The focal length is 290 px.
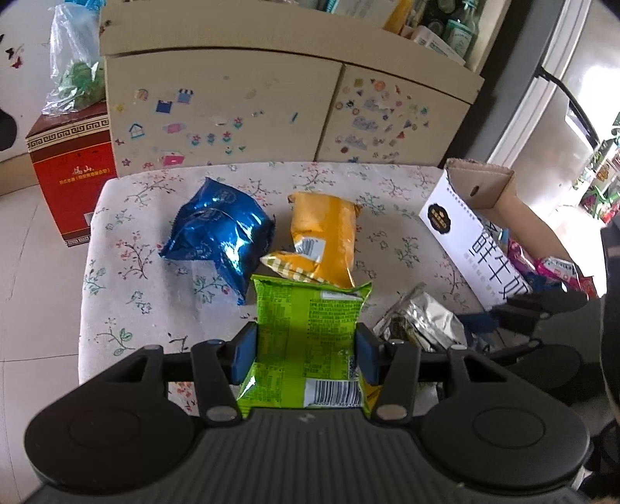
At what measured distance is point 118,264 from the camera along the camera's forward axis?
21.2 cm

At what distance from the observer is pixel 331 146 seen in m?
0.38

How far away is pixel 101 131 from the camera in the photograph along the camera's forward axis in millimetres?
370

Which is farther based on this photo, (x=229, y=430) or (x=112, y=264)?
(x=112, y=264)

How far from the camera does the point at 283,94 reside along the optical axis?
0.29 m

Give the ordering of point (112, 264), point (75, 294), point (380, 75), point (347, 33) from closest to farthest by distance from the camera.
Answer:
1. point (112, 264)
2. point (347, 33)
3. point (380, 75)
4. point (75, 294)

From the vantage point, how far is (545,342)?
126mm

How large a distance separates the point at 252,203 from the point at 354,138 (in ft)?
0.75

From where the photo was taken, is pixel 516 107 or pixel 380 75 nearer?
pixel 380 75

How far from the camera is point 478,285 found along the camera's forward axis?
0.899 ft

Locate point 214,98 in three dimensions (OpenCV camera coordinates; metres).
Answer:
(-0.100, -0.175, 0.268)

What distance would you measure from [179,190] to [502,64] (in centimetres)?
59.6

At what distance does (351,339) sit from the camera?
0.457 feet

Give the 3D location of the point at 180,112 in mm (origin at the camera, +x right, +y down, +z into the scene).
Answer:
(-137, -161, 264)

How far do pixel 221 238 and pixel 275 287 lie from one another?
0.242 ft

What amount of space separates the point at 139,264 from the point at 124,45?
21.7cm

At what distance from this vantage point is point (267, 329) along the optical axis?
140 millimetres

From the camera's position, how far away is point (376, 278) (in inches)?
10.46

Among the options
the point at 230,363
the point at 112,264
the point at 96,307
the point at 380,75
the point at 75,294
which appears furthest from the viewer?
the point at 75,294

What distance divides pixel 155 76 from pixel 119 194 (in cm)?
13.6

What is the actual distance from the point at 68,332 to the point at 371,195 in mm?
579

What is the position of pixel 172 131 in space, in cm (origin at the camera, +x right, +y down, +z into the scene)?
(-15.1, -14.5, 27.8)

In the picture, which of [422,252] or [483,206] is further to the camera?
[483,206]
